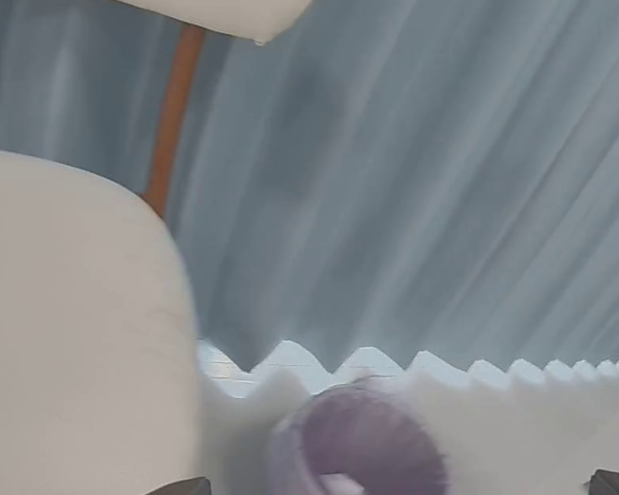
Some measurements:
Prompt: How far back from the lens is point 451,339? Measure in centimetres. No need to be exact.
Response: 95

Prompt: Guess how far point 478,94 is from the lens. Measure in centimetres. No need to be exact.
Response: 58

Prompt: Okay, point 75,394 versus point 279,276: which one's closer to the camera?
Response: point 75,394

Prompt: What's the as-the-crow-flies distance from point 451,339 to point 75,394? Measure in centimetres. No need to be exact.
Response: 90

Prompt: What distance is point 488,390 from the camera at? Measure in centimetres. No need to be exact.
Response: 105

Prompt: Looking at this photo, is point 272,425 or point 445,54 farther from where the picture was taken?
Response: point 272,425

